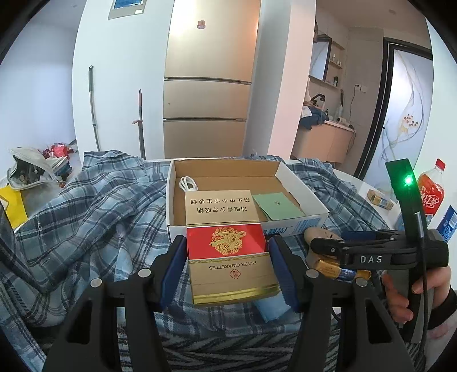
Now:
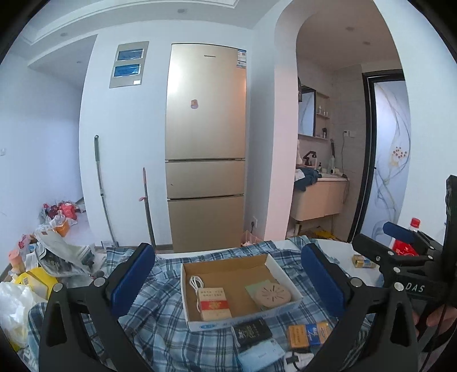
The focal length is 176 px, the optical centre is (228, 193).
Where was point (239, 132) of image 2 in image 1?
[247, 56]
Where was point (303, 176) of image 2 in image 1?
[310, 114]
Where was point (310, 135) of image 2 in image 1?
[321, 79]
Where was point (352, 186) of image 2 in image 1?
[357, 139]
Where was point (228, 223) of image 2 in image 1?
[227, 149]
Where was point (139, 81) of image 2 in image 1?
[141, 11]
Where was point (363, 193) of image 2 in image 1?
[368, 149]
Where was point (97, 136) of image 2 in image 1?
[92, 66]
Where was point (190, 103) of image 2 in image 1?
[196, 23]
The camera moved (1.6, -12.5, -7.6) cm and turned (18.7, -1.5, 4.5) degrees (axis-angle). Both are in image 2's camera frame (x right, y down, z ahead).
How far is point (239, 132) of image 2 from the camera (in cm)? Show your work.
Match in image 1: (247, 56)
Lens distortion: too large to triangulate
Depth by eye ≈ 111.7 cm
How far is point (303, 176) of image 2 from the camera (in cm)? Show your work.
Match in image 1: (310, 114)
Lens distortion: too large to triangulate
Depth by eye ≈ 143.7 cm
